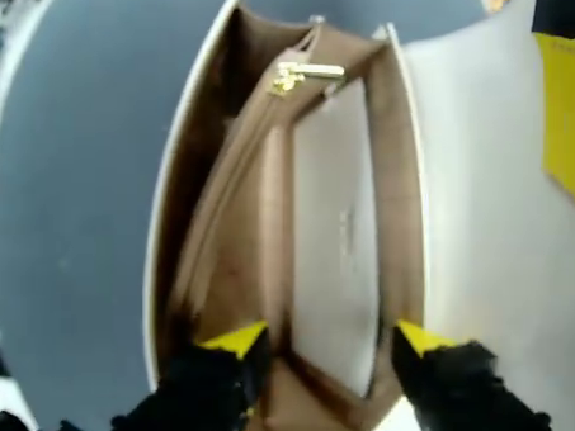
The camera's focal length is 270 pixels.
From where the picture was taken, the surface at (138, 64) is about 17.3 cm away.
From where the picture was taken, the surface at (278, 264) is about 18.2 cm away.
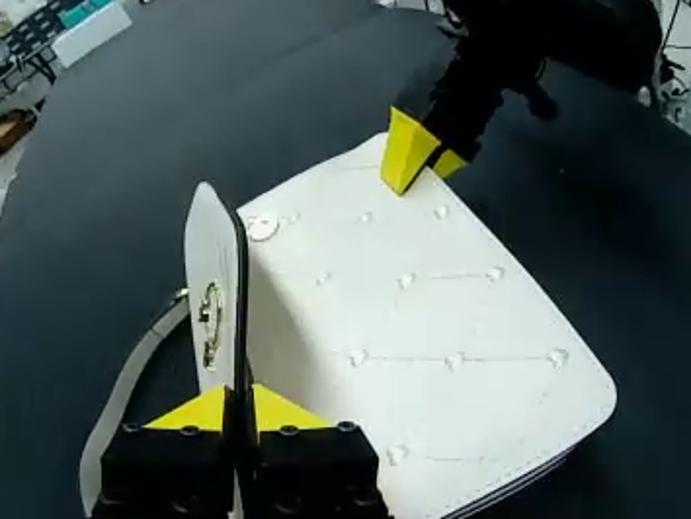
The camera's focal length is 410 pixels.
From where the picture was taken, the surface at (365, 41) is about 46.2 cm away.
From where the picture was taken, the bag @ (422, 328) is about 16.5 cm away.
